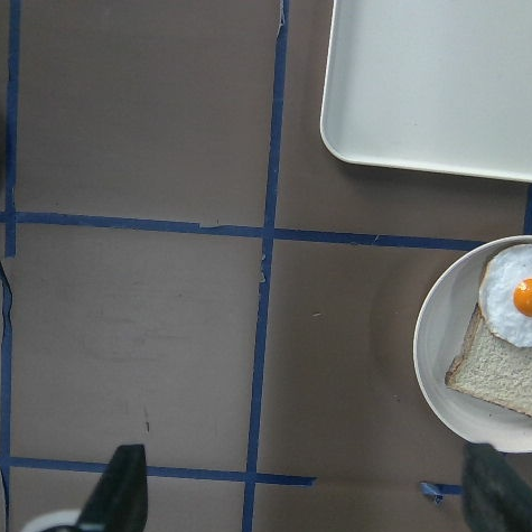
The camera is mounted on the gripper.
Would a small pan to the right move the bread at pixel (523,380) closer to the edge of the picture?
no
Suppose a fan blew on the plate at pixel (478,420) from the side that faces the centre of the picture. Which way would it get pushed, left or right?
right
Of the two upright gridlines in a rule-of-thirds overlay, which one, left or right, is closer to the plate at pixel (478,420)?
right
Swiping the fried egg at pixel (531,286) toward the gripper: right or left, from the camera's view?
left
